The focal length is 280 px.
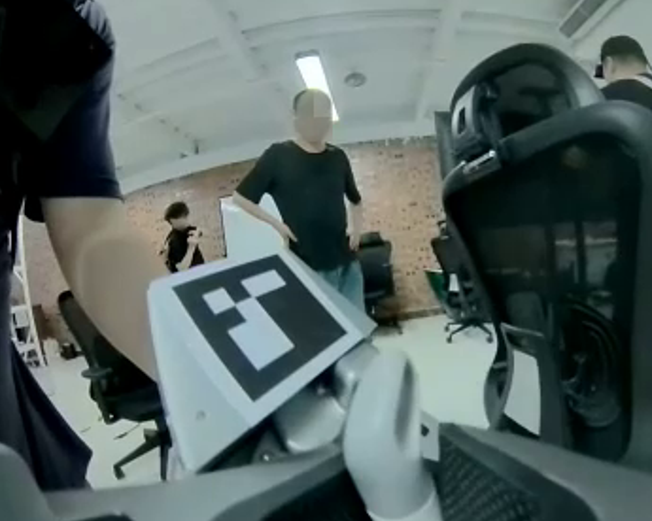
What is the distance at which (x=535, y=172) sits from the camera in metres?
0.333

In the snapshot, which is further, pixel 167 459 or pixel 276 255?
pixel 167 459

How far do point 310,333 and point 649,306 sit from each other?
40.6 cm

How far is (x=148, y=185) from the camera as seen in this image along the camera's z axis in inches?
169.29

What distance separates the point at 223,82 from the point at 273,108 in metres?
0.737

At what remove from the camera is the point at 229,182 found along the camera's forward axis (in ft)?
13.273

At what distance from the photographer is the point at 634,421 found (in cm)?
22.6

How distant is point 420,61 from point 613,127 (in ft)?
10.418

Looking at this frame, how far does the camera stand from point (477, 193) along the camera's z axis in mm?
505

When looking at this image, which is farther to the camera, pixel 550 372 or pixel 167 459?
pixel 167 459

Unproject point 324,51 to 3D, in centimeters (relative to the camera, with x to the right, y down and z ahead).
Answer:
(-11.5, -200.3, 250.1)

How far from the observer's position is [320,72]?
87.41 inches

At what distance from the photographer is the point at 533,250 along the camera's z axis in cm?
41.0

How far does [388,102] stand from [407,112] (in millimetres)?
291

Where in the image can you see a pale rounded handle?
(384, 440)

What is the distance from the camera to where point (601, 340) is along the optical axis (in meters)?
0.307

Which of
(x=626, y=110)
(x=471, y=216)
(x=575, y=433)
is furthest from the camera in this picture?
(x=471, y=216)

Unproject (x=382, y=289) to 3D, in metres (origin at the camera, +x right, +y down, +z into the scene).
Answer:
(0.632, 0.330, 3.176)
